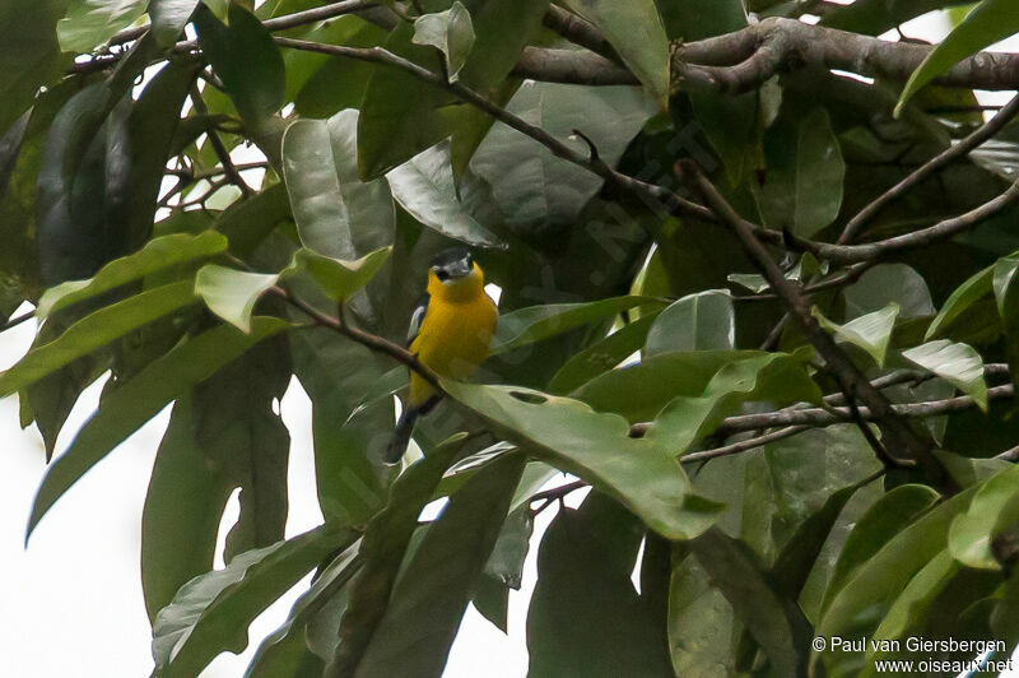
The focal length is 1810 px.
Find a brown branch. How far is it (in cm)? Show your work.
Position in the image: (823, 339)
Opposite edges: (683, 163), (943, 490)
Span in the image = sqrt((943 - 683)^2 + (490 - 163)^2) = 418 px
True span: about 22.3 cm
Distance = focal length * true span / span in the image = 1810 * 22.3 / 418 = 96.6 cm
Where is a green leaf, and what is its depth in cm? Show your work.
Position in the image: (595, 454)
Opposite edges: (445, 380), (712, 520)
Span in the image = sqrt((712 - 445)^2 + (520 - 380)^2) = 301 px
True span: about 14.1 cm
Distance = focal length * true span / span in the image = 1810 * 14.1 / 301 = 84.8 cm
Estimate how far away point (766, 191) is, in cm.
117.9
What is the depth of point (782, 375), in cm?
94.2
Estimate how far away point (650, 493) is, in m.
0.813
